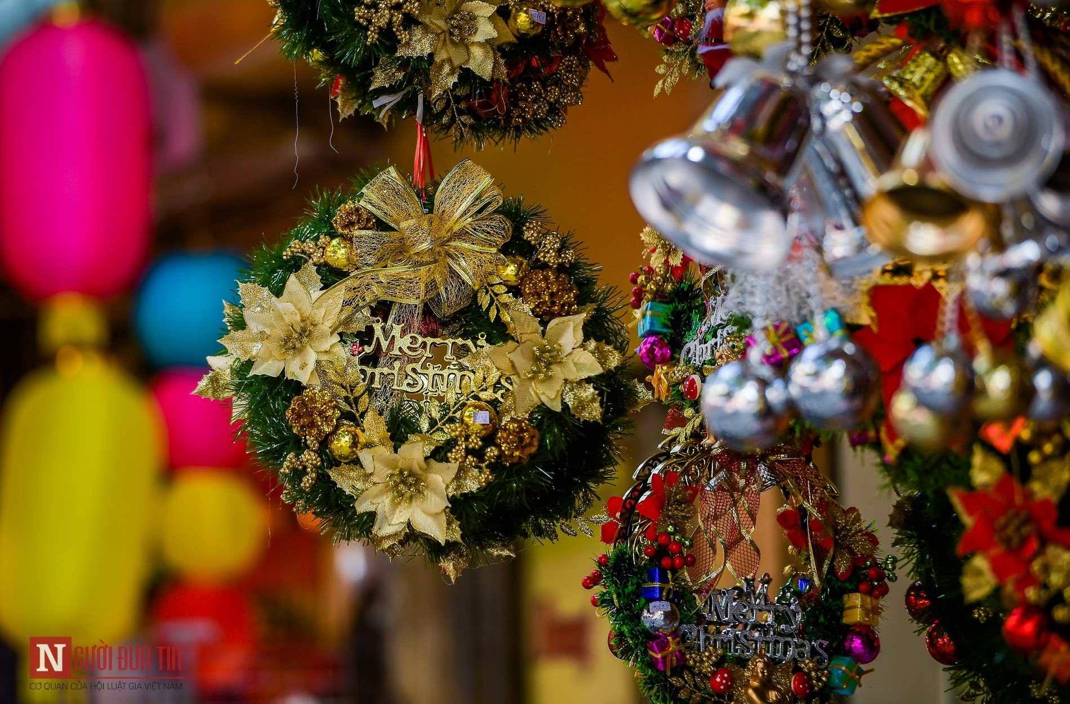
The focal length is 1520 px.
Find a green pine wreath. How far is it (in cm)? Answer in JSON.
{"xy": [351, 414], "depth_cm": 126.8}
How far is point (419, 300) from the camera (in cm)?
126.8
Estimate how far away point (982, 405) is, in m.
0.915
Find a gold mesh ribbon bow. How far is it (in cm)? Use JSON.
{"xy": [430, 238], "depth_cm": 128.1}
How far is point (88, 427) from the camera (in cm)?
184.1
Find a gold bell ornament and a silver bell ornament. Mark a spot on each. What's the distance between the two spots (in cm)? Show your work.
Gold bell ornament: at (924, 209), depth ≈ 89.2 cm
Silver bell ornament: at (729, 173), depth ≈ 90.1 cm
Gap in the image plane ≈ 11.6 cm
Depth gap = 90.1 - 89.2 = 0.9 cm
Total distance = √(gap in the image plane² + depth gap²) = √(11.6² + 0.9²) = 11.6 cm
